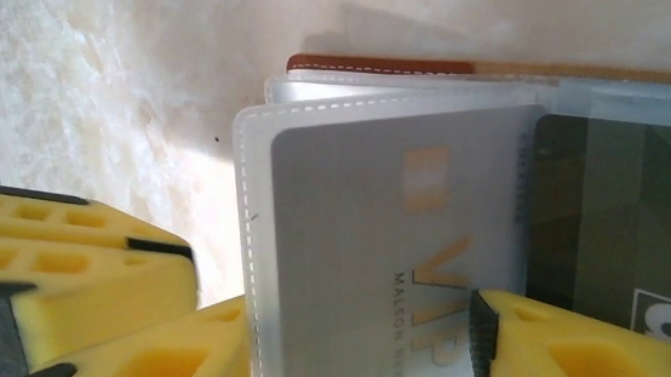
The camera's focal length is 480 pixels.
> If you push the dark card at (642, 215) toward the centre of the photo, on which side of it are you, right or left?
right
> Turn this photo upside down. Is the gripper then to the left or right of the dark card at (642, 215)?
right
